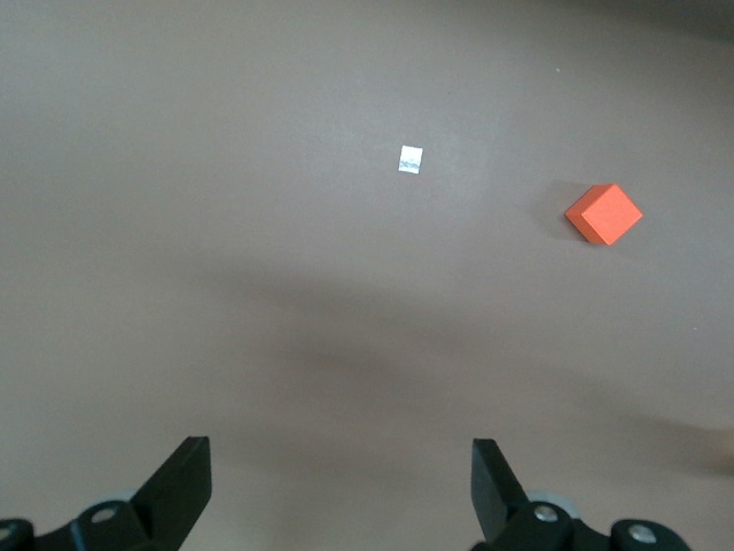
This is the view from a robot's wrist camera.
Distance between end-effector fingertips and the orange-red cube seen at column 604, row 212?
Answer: Close to 437 millimeters.
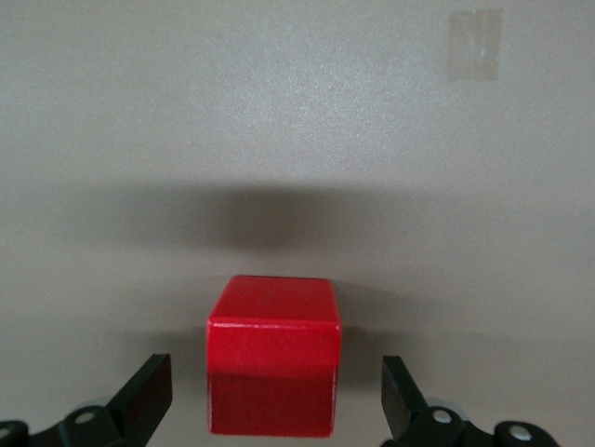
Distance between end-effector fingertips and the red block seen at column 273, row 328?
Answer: Close to 42 millimeters.
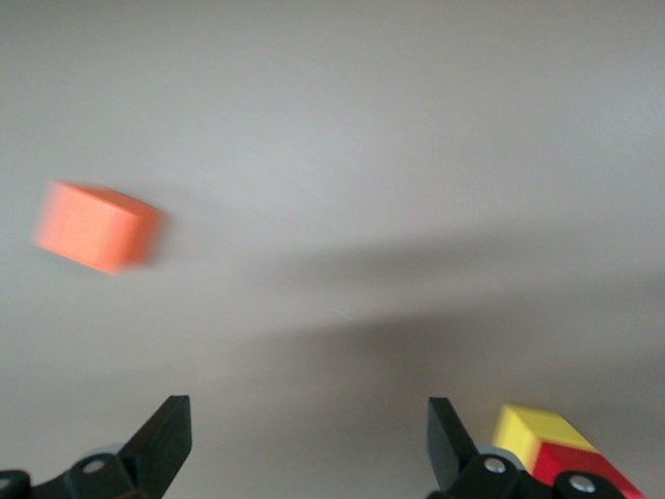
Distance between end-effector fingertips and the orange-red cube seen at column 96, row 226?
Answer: Close to 219 millimeters.
